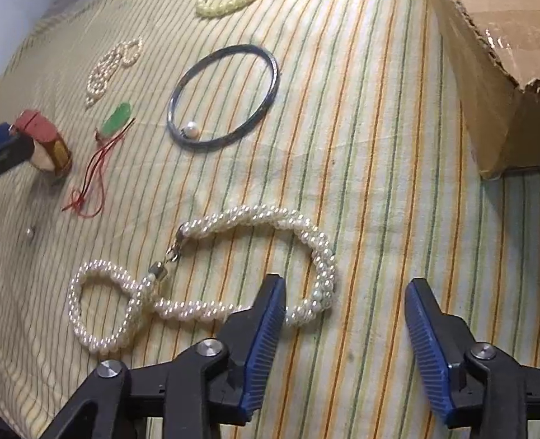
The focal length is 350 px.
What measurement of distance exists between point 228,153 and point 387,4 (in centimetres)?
12.5

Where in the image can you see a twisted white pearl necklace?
[203, 308]

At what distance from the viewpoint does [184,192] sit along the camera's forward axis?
0.580 feet

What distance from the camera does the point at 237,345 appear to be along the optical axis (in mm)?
86

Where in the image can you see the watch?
(44, 140)

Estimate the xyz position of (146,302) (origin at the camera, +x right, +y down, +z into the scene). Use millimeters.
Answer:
(-63, 42, 164)

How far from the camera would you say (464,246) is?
11.6 centimetres

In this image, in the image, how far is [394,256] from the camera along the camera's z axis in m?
0.13

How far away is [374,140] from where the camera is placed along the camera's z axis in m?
0.14

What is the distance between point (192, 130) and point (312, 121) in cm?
6.8

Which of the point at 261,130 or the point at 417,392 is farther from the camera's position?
the point at 261,130

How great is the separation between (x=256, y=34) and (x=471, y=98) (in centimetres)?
14.1

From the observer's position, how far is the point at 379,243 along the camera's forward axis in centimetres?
13.1

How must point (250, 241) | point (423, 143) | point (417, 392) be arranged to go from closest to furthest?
point (417, 392) → point (423, 143) → point (250, 241)

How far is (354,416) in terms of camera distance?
117 millimetres

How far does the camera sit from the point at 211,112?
185 millimetres

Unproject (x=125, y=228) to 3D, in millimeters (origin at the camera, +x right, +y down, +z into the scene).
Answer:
(-85, 6, 189)

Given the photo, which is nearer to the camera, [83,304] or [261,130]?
[261,130]
